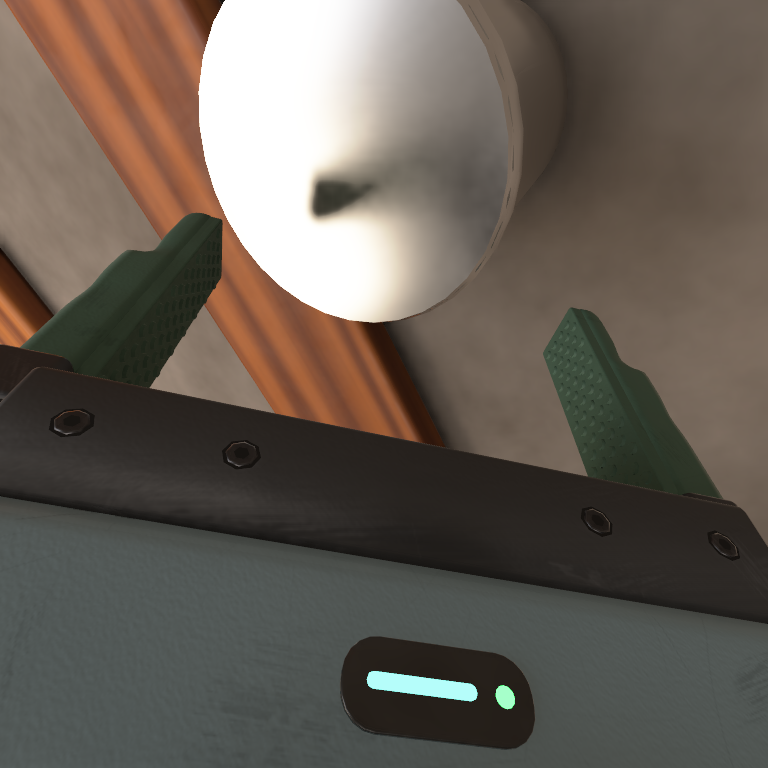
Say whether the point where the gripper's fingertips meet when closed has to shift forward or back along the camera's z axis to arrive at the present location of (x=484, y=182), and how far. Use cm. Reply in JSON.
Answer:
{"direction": "back", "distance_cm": 2.4}

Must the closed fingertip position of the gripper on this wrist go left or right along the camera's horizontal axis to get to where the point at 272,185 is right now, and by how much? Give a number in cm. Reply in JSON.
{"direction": "left", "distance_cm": 4.1}

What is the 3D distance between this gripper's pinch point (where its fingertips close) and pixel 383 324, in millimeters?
182

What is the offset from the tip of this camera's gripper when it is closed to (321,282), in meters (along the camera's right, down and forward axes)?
(-0.027, -0.007, 0.018)

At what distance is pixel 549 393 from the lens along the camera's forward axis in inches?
12.17

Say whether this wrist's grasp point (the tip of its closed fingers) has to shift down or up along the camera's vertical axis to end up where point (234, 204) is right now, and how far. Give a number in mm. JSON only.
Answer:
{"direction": "up", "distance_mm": 34}

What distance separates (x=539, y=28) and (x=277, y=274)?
0.146 m

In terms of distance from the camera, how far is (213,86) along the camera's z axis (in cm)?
14.4

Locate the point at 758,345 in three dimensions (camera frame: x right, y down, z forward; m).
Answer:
(0.195, -0.020, 0.241)

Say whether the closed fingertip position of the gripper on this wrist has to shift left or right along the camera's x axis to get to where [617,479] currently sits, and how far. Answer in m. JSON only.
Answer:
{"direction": "right", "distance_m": 0.051}

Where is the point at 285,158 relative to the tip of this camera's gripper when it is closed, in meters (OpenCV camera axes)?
(-0.035, -0.042, -0.003)

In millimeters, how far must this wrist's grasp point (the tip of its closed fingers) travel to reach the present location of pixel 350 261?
21

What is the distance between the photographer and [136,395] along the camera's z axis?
63 mm

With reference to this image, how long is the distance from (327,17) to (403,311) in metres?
0.083

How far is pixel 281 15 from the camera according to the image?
0.124 meters

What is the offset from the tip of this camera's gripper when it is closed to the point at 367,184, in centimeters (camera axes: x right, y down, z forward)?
(-0.9, -3.1, -1.0)

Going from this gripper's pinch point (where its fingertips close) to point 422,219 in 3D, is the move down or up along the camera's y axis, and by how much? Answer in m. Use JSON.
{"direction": "up", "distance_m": 0.020}

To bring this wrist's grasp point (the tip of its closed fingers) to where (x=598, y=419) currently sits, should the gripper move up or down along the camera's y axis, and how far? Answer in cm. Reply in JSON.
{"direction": "down", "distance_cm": 3.9}

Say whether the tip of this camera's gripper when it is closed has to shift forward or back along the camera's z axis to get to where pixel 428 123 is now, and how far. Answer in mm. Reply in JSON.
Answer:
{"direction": "back", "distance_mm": 26}

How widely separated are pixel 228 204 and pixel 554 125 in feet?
0.453
